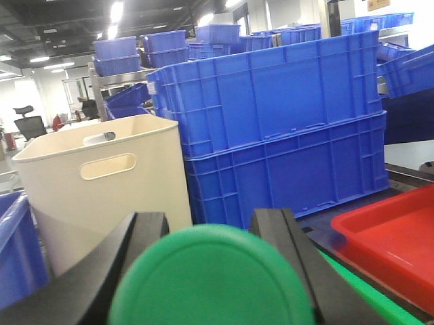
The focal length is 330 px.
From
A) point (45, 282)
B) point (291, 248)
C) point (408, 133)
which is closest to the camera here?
point (291, 248)

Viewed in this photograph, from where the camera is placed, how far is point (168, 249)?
0.075m

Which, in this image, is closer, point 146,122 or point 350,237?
point 350,237

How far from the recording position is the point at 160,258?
0.243 ft

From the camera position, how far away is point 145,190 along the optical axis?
0.501 metres

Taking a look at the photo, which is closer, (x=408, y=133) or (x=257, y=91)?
(x=257, y=91)

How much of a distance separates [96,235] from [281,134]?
1.144ft

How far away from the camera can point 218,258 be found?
7.5 cm

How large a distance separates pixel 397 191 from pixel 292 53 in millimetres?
358

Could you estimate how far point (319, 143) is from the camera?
627 mm

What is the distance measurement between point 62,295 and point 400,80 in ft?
3.591

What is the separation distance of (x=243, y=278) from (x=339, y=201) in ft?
2.092

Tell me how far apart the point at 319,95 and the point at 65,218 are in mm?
471

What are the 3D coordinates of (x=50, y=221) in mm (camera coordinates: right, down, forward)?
(-221, 101, 467)

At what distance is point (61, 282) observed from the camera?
3.10 inches

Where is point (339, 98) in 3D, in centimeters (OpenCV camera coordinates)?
(24.2, -9.4, 62.8)

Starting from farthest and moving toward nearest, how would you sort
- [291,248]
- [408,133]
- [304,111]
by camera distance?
[408,133] > [304,111] > [291,248]

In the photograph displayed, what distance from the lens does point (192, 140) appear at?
0.553 meters

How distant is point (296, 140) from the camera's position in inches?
24.03

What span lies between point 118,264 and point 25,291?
436 mm

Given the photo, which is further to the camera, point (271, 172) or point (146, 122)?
point (146, 122)

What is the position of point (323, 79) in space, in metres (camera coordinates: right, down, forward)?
(0.205, -0.128, 0.611)

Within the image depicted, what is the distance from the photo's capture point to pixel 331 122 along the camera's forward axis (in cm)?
62.9
